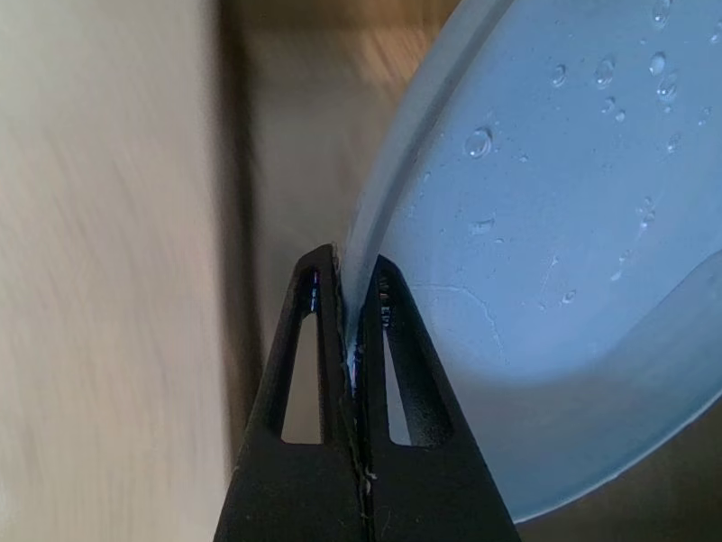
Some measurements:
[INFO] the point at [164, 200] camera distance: 25 centimetres
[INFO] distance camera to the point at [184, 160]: 25 centimetres
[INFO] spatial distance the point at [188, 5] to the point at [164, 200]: 9 centimetres
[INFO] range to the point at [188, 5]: 25 centimetres
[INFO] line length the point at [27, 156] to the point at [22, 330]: 7 centimetres
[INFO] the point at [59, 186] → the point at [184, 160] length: 5 centimetres
